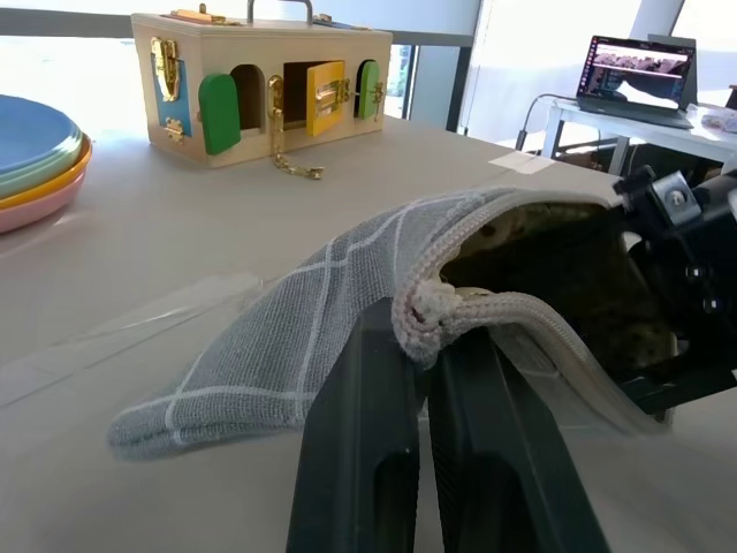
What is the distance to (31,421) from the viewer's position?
190mm

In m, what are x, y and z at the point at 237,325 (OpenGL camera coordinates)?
(-0.036, -0.012, -0.125)

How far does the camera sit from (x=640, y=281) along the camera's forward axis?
143 millimetres

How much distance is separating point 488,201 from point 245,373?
69 millimetres

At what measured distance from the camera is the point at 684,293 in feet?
0.46

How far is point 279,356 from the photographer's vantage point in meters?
0.11

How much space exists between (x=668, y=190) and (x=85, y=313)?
27.8cm

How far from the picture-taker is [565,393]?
0.11 metres

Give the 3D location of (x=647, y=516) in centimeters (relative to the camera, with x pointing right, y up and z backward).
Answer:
(10.7, -9.0, -17.4)

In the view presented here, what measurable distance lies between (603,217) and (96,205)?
381mm

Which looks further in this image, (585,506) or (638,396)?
(638,396)

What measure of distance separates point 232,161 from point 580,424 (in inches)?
17.35

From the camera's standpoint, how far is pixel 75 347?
0.754 ft

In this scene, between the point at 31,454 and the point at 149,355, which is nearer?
the point at 31,454

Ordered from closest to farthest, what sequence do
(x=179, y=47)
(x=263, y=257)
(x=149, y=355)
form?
(x=149, y=355) → (x=263, y=257) → (x=179, y=47)

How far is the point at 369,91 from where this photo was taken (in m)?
0.60

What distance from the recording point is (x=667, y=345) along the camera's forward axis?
0.15 meters

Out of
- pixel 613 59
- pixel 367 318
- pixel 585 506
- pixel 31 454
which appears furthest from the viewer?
pixel 613 59

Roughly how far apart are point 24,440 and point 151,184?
0.29 meters

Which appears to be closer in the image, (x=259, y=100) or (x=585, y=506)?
(x=585, y=506)

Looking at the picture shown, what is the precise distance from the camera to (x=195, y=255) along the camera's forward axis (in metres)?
0.32

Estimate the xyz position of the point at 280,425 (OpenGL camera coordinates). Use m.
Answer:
(-0.020, -0.032, -0.102)

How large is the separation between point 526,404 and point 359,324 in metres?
0.03
